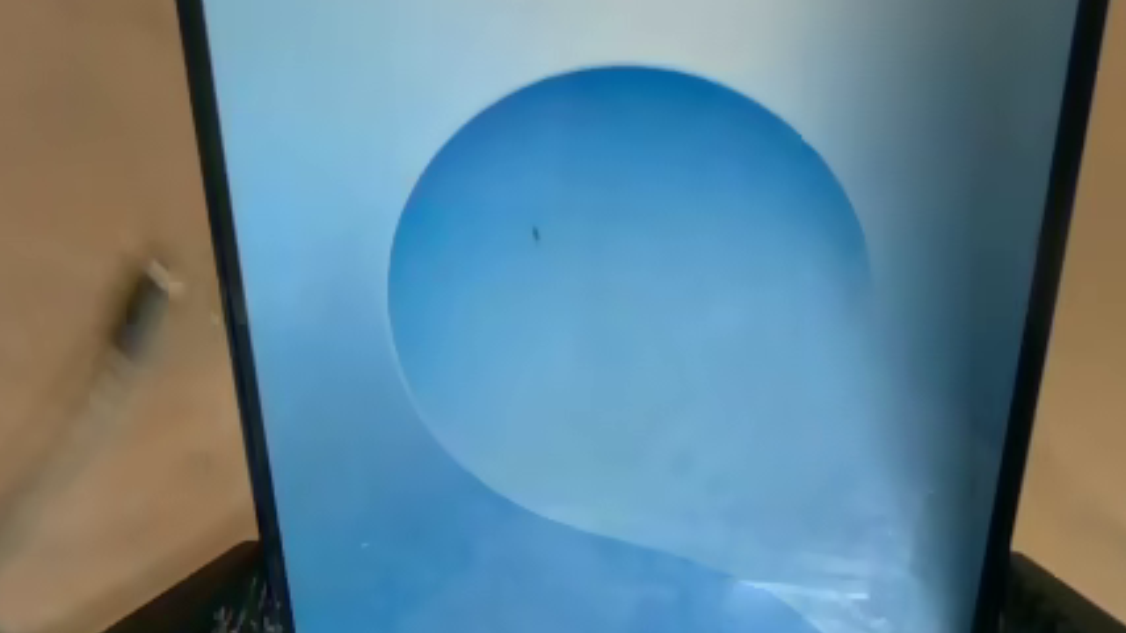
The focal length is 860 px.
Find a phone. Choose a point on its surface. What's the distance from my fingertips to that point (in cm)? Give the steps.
Where the fingertips would meet: pixel (630, 597), depth ~ 9.5 cm
Phone: pixel (642, 72), depth ~ 7.1 cm
Ahead = object depth - fingertip depth = 7.1 - 9.5 = -2.4 cm
Right of the fingertips ~ 0.1 cm
Down from the fingertips ~ -5.2 cm
Straight-line distance = sqrt(ahead**2 + right**2 + down**2) = sqrt((-2.4)**2 + 0.1**2 + (-5.2)**2) = 5.7 cm
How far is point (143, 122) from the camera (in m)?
0.202
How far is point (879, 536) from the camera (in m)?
0.084
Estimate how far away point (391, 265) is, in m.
0.076
